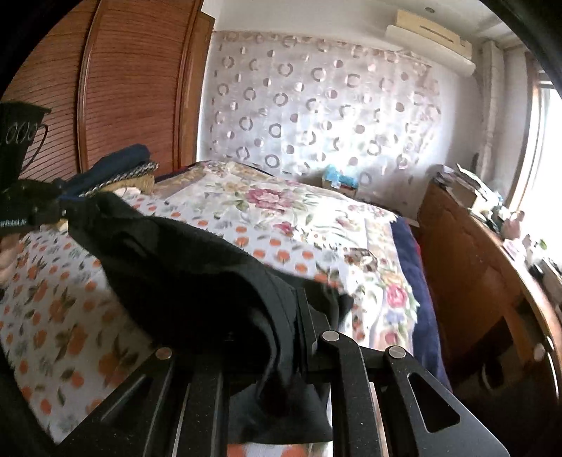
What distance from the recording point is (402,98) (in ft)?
4.78

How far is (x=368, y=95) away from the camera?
5.071 ft

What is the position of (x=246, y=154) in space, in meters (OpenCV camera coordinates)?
(-0.317, -0.934, 2.170)

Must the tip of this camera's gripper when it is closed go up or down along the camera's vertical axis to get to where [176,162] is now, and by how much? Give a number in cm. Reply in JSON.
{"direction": "up", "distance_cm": 56.7}

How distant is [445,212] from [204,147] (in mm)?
2429

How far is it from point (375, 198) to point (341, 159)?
0.52 meters

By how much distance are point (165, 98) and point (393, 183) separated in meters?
2.02

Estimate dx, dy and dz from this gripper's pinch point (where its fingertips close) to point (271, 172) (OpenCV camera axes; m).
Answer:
(-0.060, -0.781, 2.094)

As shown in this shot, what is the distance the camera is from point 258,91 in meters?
1.76

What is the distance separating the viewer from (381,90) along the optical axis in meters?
1.48

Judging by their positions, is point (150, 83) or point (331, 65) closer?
point (150, 83)

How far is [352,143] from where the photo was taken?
1.86 meters

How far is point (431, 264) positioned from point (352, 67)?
1770 millimetres

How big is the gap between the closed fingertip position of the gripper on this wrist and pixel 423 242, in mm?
1990

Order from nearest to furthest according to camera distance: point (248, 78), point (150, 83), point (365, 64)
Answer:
point (150, 83) → point (365, 64) → point (248, 78)

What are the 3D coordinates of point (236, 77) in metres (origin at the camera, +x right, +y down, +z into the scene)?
(-0.395, -1.606, 1.708)

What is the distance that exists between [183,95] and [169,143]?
0.31m

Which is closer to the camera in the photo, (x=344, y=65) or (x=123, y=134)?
(x=123, y=134)

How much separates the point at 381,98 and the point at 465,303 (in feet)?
5.69

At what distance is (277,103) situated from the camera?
5.902 feet

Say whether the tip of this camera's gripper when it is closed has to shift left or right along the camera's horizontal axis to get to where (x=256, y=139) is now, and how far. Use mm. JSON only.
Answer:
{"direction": "left", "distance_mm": 203}

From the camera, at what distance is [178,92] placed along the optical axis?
3.248ft

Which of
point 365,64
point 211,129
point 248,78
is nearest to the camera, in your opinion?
point 365,64

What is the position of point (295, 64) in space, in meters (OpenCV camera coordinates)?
(0.163, -1.603, 1.523)

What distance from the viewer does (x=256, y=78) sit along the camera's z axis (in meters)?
1.68

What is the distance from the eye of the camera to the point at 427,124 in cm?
150.9
